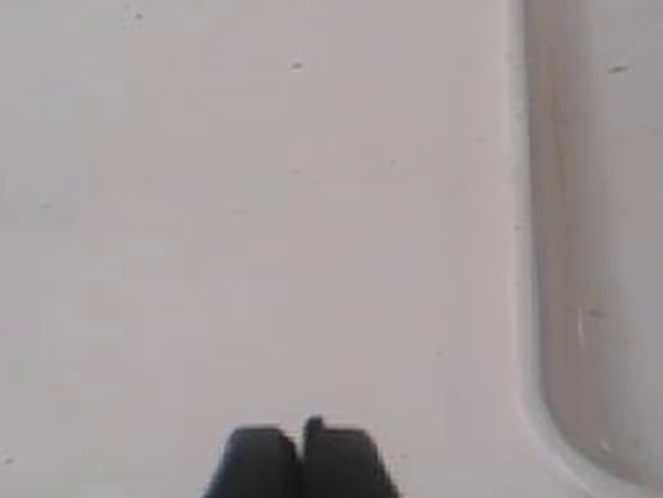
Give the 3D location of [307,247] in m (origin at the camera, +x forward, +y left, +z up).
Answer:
(0.320, 0.006, 0.000)

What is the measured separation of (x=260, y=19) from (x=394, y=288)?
0.12 meters

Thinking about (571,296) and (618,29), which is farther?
(618,29)

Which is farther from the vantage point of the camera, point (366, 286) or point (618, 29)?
point (618, 29)

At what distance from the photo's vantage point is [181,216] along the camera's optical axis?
32.7cm

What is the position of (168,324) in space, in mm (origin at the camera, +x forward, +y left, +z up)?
(301, 39, -18)

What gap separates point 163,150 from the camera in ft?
1.13

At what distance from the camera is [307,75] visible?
1.210ft

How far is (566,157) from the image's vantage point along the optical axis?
34.5 cm

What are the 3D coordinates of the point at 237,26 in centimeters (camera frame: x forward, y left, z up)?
(38.5, 2.9, 6.8)

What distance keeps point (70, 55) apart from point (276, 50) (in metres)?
0.06

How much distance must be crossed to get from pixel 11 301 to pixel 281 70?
0.11 meters

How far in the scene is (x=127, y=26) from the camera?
38.4 cm

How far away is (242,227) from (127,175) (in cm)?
3.7

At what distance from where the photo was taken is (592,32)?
383 millimetres

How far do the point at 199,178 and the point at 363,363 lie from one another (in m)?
0.08

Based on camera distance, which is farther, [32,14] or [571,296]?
[32,14]

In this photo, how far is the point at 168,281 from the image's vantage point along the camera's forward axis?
31.1 cm

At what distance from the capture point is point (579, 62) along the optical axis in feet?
1.22

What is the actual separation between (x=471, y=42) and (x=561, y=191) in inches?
2.68

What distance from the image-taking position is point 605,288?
312 millimetres
